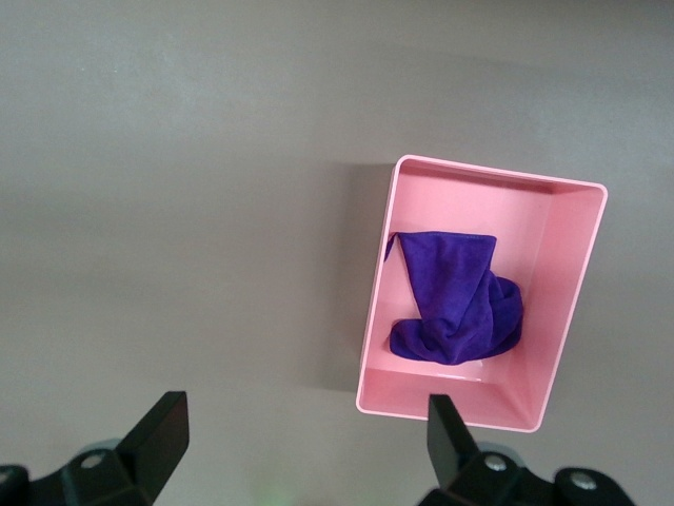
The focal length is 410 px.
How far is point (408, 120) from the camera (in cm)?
53.1
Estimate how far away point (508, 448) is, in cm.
64.3
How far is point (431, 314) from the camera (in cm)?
55.8
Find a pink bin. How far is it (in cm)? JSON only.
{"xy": [541, 218], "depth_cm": 56.0}
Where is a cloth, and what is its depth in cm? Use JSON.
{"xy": [471, 310], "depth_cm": 55.3}
